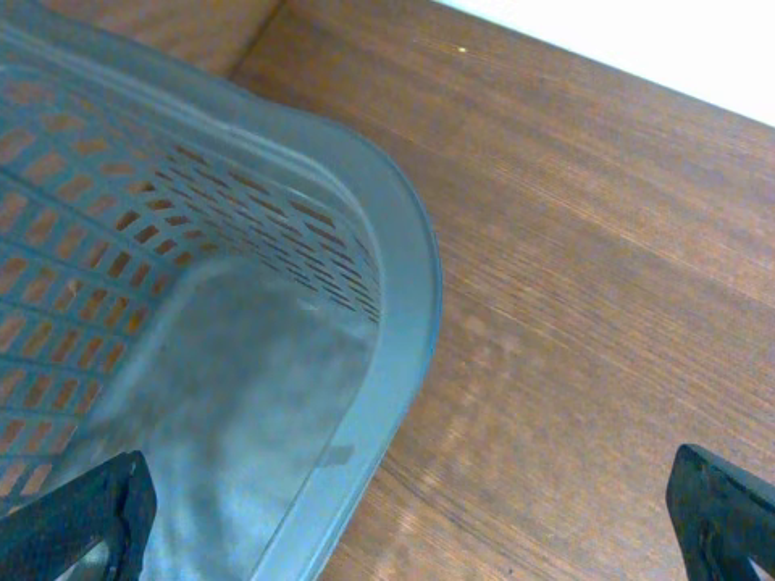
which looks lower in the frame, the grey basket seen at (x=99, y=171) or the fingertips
the fingertips
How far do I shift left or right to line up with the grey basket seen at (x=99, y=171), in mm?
left 212 millimetres
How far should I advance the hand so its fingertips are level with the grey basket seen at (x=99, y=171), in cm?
27.5 centimetres
